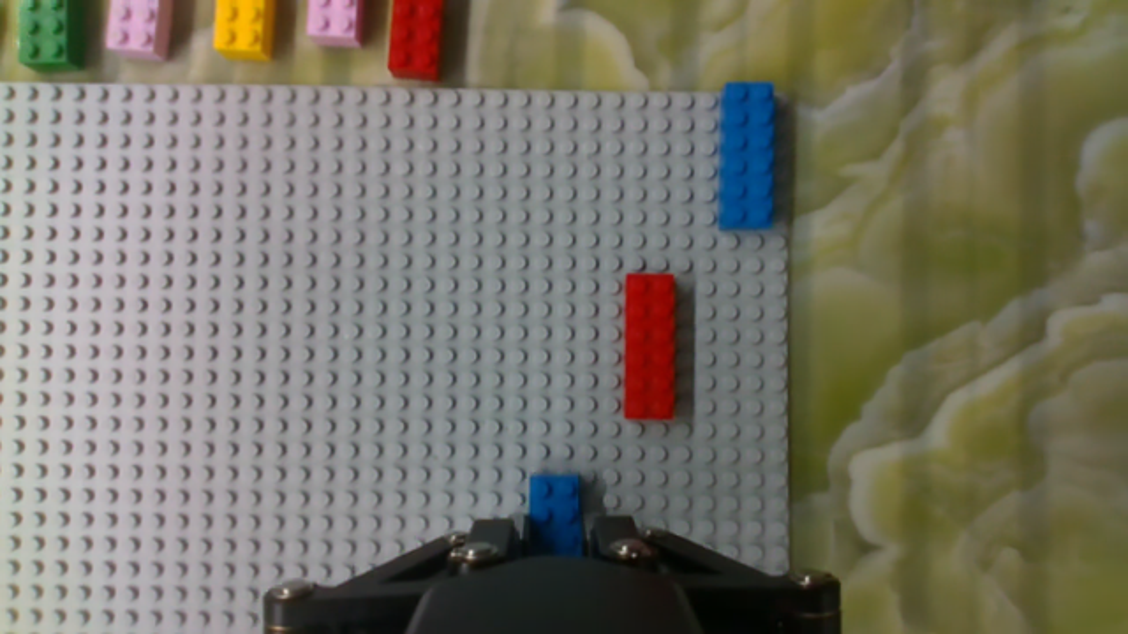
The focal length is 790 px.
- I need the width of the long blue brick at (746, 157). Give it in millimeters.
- Roughly 18 millimeters.
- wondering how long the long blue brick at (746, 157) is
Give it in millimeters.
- around 47 millimeters
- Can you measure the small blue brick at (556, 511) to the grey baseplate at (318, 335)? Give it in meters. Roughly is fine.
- I get 0.10 meters.
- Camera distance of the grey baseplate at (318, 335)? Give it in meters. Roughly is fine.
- Close to 0.27 meters.
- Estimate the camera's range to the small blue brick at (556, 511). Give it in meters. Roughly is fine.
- About 0.25 meters from the camera.
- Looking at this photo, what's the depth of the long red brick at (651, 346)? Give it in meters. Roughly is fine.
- 0.26 meters or so.
